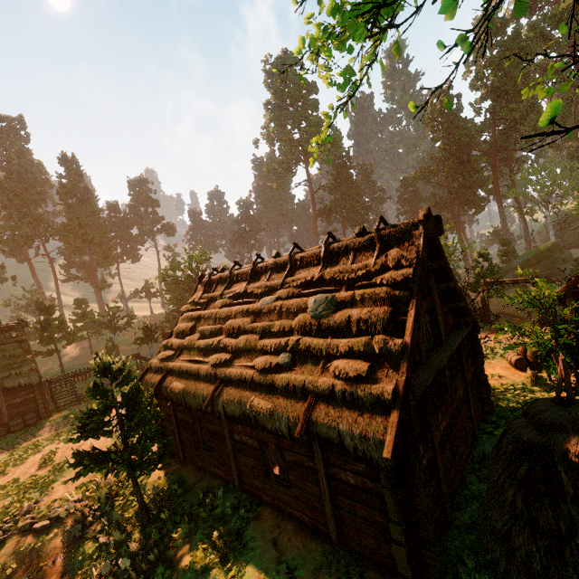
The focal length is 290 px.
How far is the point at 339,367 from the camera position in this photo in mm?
6941

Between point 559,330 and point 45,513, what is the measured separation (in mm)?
21614

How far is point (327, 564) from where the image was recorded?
6898 mm

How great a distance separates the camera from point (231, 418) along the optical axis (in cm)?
973

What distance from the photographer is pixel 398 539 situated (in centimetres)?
579

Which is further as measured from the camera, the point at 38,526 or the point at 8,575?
the point at 38,526

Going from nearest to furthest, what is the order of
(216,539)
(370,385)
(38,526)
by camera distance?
(370,385)
(216,539)
(38,526)

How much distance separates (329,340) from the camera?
7848mm

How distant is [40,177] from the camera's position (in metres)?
56.8

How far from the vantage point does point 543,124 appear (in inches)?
93.5

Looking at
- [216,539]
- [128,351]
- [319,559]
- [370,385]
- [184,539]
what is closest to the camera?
[370,385]

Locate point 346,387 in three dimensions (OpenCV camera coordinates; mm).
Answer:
(1285, 2230, 6578)

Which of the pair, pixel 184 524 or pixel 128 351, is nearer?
pixel 184 524

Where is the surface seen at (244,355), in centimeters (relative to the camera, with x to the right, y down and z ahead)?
(-154, 229, 996)

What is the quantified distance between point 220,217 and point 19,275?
5688cm

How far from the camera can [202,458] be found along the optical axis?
456 inches

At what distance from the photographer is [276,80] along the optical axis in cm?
6184

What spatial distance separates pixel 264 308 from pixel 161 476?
8.45 meters

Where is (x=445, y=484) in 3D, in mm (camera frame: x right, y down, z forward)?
(3948, 4932, 7324)

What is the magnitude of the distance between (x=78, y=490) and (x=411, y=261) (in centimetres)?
1689

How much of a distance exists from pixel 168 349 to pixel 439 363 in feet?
38.0

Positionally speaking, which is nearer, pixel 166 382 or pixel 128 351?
pixel 166 382

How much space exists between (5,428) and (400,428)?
27.4 meters
